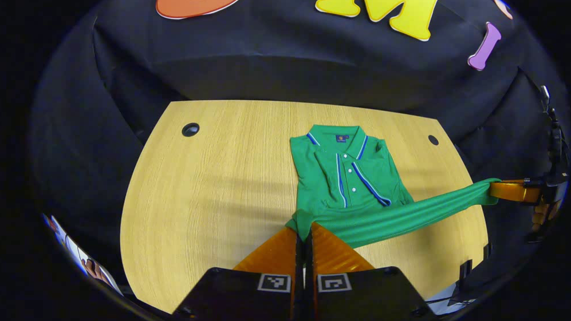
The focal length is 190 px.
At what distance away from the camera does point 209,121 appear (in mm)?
485

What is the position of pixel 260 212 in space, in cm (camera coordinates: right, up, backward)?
(-5.1, -11.6, -34.5)

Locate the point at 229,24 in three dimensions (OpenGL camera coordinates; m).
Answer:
(-0.150, 0.362, -0.306)

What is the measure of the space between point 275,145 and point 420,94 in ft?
1.719

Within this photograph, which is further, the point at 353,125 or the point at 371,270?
the point at 353,125

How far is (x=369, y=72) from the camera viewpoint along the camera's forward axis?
422 millimetres

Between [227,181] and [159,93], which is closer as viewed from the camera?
[227,181]

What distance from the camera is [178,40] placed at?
320 mm

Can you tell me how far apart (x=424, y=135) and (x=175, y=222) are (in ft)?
2.583

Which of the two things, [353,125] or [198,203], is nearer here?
[198,203]

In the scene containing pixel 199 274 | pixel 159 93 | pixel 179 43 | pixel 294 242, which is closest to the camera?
pixel 294 242

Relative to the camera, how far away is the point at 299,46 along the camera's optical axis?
1.227 feet

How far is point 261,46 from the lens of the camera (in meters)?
0.373

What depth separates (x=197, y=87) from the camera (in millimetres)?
480

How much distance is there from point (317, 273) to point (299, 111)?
20.17 inches

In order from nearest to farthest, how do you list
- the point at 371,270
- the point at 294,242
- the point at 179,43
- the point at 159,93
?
the point at 371,270
the point at 294,242
the point at 179,43
the point at 159,93

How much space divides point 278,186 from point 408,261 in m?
0.347

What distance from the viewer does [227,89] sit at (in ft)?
1.640

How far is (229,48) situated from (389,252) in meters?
0.652

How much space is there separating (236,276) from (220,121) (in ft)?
1.596

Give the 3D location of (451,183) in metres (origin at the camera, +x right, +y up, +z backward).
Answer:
(0.496, -0.092, -0.380)

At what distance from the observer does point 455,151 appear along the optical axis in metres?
0.471

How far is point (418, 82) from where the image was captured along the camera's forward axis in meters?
0.417
